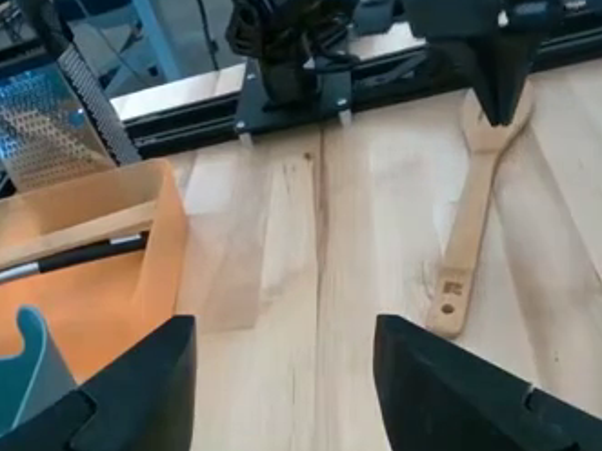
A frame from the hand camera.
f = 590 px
The z-distance from the camera to the pale wooden spatula @ [470, 222] is 46.4 cm.
Measured from the camera, the closer of pixel [160, 42] and pixel [310, 275] is pixel [310, 275].
Judging by eye, pixel [564, 233] is 43.4 cm from the camera.
Relative to the camera, pixel [197, 424] sits at a depth of 38.7 cm.
